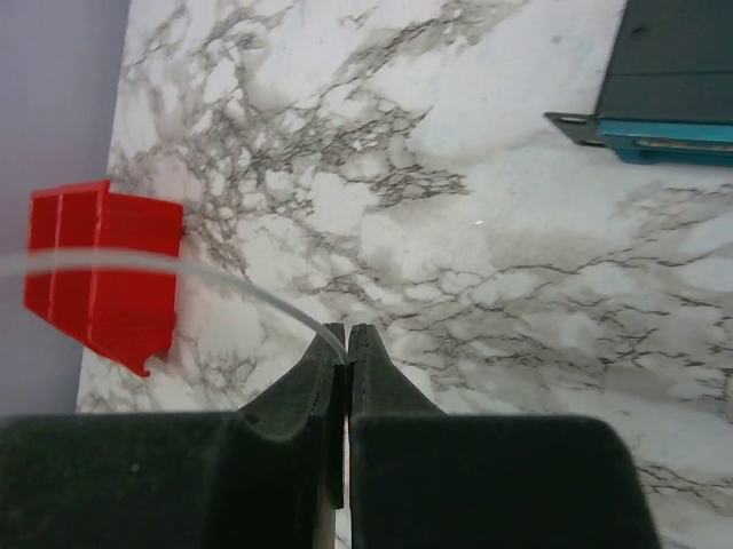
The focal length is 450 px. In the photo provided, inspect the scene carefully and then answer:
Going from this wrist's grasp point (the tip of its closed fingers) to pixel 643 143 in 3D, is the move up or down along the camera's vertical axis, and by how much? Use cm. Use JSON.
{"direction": "up", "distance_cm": 6.7}

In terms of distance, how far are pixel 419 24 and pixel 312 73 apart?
0.096 meters

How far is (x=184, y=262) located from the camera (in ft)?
1.385

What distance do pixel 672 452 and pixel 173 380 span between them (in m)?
0.417

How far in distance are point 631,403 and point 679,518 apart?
4.5cm

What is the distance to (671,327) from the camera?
0.582 feet

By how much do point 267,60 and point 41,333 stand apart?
52.1cm

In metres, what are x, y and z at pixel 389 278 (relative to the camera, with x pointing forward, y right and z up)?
(0.272, 0.012, -0.001)

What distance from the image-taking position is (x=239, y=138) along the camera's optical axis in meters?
0.389

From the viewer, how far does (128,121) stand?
0.560 m

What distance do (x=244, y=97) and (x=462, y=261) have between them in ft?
0.859

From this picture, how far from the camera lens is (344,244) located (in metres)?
0.299

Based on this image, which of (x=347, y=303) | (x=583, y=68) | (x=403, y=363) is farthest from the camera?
(x=347, y=303)

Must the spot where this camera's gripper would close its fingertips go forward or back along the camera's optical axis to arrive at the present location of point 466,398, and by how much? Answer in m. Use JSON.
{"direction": "forward", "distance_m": 0.086}

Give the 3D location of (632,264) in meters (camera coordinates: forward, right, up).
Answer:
(0.188, 0.111, 0.005)

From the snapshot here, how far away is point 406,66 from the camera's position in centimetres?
27.3

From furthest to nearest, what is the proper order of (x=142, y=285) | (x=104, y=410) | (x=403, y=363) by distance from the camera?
1. (x=104, y=410)
2. (x=142, y=285)
3. (x=403, y=363)

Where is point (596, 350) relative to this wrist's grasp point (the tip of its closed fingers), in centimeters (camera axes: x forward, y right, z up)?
(4.6, 10.5, -1.3)

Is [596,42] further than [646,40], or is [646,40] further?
[596,42]

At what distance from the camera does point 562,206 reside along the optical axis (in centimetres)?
20.8

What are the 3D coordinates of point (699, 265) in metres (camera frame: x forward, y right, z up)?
(0.172, 0.128, 0.004)

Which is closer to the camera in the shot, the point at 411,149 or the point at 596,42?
the point at 596,42

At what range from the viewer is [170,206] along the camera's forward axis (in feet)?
1.439

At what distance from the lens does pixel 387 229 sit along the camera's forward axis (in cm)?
27.6

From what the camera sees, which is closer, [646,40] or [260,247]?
[646,40]

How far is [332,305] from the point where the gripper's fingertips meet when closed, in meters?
0.156

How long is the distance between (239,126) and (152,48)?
0.239m
